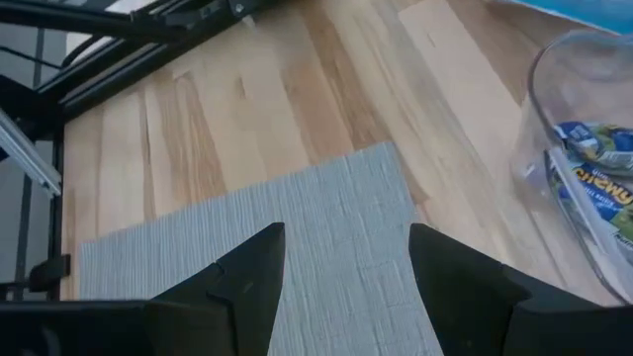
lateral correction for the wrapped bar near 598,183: right
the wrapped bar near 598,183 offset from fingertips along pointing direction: 3.4in
